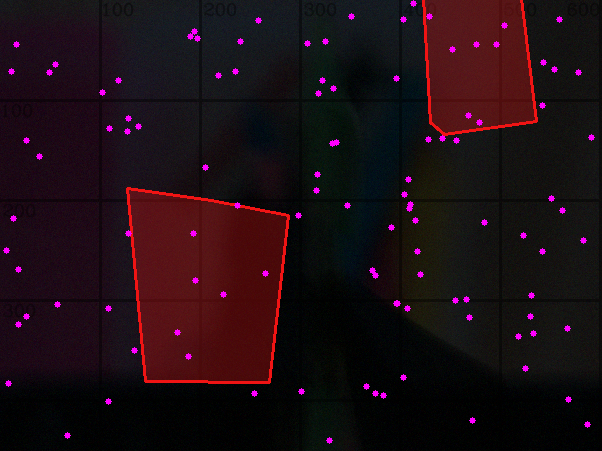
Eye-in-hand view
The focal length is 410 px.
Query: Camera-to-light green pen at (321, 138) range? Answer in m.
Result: 0.091 metres.
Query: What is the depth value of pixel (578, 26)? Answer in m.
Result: 0.162 metres.
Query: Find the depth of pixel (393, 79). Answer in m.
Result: 0.154 metres.
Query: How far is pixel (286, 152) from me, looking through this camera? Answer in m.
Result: 0.165 metres.
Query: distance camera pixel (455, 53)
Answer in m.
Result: 0.171 metres.
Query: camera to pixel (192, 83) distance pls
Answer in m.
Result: 0.183 metres.
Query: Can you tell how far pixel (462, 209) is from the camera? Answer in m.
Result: 0.172 metres.
